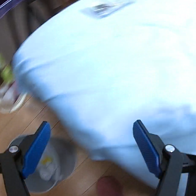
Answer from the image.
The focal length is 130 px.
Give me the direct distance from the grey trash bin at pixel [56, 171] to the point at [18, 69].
52.5 centimeters.

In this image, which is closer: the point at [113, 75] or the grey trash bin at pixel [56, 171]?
The point at [113, 75].

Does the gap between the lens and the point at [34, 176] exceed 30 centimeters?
Yes.

